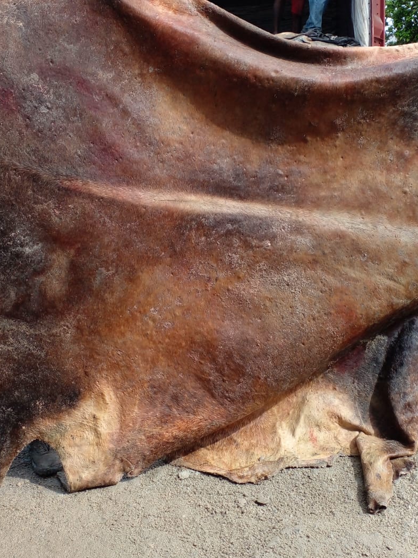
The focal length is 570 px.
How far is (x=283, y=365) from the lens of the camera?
1741 mm

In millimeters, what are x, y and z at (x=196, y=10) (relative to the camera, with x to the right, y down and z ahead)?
(-40, -846, 1795)

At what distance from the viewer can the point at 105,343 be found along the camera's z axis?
170cm

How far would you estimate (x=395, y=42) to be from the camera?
13917mm

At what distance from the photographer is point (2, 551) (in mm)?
1540

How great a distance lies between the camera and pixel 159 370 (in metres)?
1.73

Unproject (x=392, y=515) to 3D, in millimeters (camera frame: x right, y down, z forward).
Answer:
(511, 655, 1587)

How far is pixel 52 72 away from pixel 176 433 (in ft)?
3.67

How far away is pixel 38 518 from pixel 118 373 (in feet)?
1.51

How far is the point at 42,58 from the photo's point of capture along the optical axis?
5.36ft

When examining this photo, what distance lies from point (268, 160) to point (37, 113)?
0.71 m

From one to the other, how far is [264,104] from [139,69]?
0.40 metres

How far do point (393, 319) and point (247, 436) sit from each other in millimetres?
602

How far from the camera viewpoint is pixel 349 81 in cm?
175

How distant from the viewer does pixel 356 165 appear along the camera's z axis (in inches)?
70.9

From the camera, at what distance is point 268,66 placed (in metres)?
1.75

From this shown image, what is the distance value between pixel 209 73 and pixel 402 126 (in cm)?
62

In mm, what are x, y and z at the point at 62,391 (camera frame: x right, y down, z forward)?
(-427, 329, 1685)
